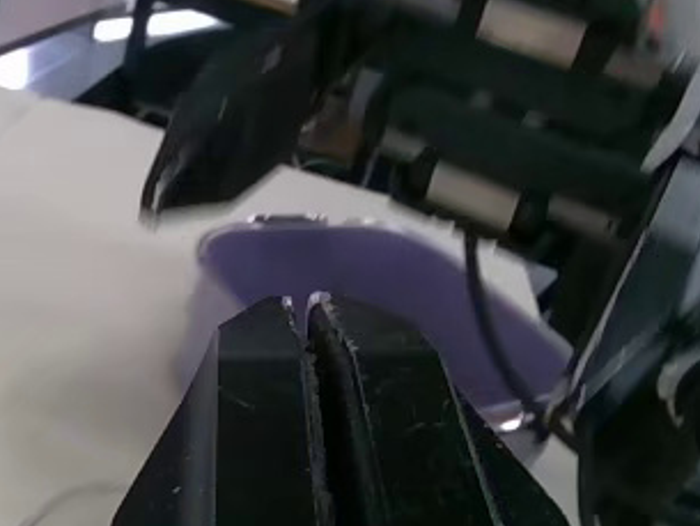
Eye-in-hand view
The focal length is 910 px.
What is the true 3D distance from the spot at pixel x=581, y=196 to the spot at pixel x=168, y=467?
around 5.0 inches
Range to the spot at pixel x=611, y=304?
around 6.4 inches
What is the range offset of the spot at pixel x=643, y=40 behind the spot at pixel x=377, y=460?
around 4.3 inches
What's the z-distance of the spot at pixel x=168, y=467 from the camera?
around 2.6 inches
